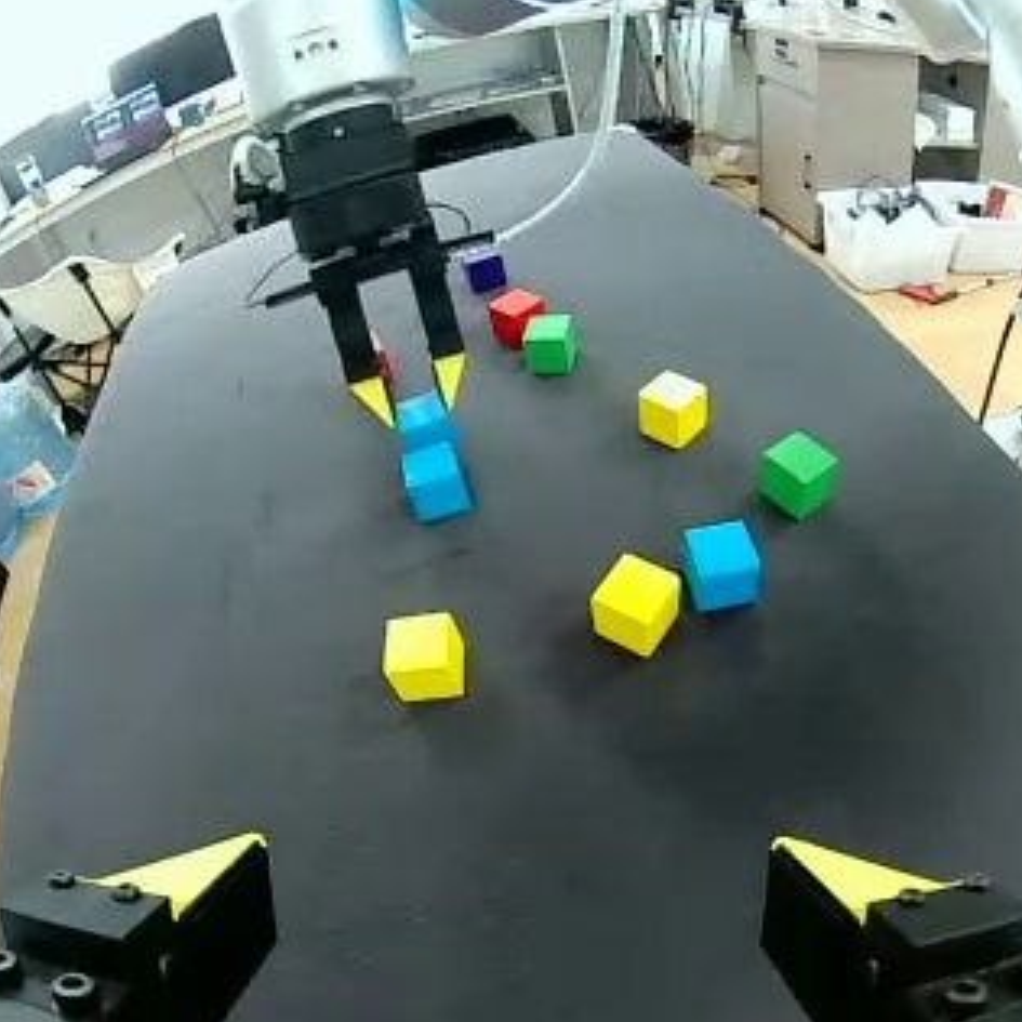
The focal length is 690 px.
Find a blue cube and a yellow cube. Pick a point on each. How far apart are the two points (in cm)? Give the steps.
Blue cube: at (725, 569), depth ≈ 30.5 cm
Yellow cube: at (637, 592), depth ≈ 30.7 cm
Gap across the image ≈ 4.3 cm
Depth gap = 30.7 − 30.5 = 0.2 cm
Total distance = √(gap across the image² + depth gap²) = √(4.3² + 0.2²) = 4.3 cm
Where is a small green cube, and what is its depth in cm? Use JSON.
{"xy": [796, 478], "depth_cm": 33.0}
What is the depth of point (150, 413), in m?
0.552
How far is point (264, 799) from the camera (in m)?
0.311
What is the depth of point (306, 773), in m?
0.316
